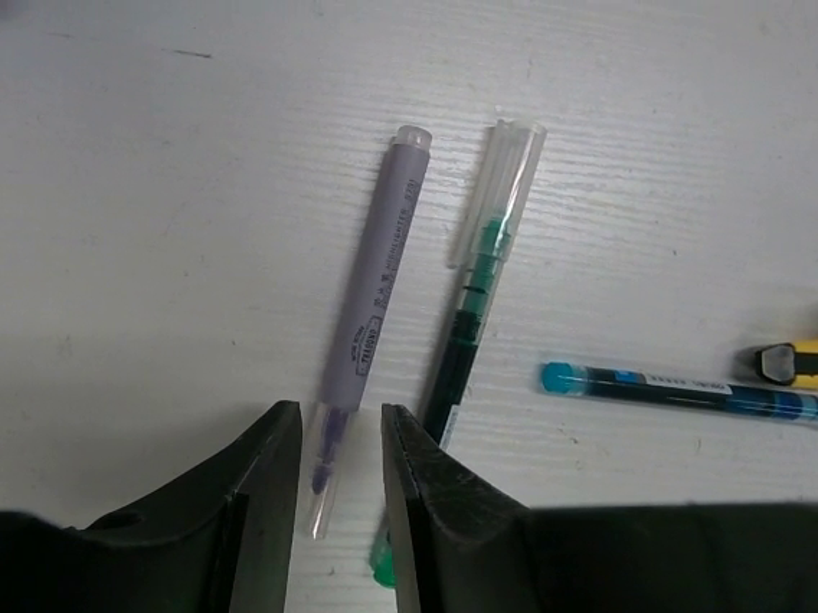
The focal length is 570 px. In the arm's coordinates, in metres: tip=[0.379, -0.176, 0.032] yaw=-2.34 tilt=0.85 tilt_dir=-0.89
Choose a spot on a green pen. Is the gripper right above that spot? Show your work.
Green pen: pixel (516, 144)
Spot straight below the gripper: (333, 405)
Gap right in the image ~ 0.054 m
Gap up in the image ~ 0.078 m
Image right, in the arm's axes = (cos(yaw), sin(yaw)) = (cos(-2.34), sin(-2.34)) = (-0.696, -0.718)
Image up, in the arm's axes = (-sin(yaw), cos(yaw)) = (0.718, -0.696)
Move = gap right * image right + gap up * image up = 0.054 * (-0.696, -0.718) + 0.078 * (0.718, -0.696) = (0.018, -0.093) m
Goal = tip + move = (0.379, -0.176) + (0.018, -0.093) = (0.397, -0.269) m
Length of the move = sqrt(0.018**2 + (-0.093)**2) = 0.095 m
Lined up (within 0.02 m)? 0.095 >= 0.02, so no
